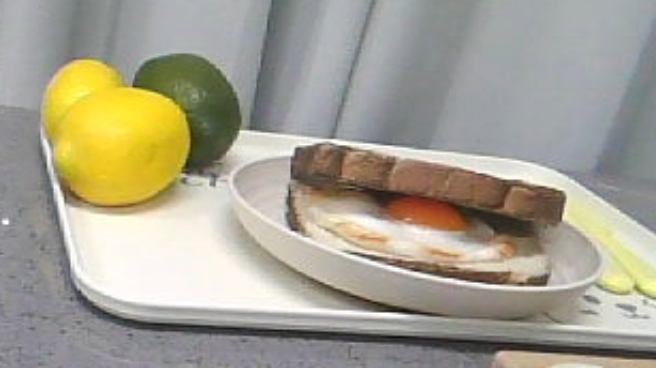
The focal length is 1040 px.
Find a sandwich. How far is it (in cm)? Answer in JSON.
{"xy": [404, 212], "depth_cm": 54.6}
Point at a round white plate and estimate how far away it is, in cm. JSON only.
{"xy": [582, 270], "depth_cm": 53.8}
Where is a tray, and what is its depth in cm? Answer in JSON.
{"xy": [172, 259], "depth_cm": 52.8}
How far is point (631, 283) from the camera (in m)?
0.59
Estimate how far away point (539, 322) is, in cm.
53.4
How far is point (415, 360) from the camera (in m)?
0.47
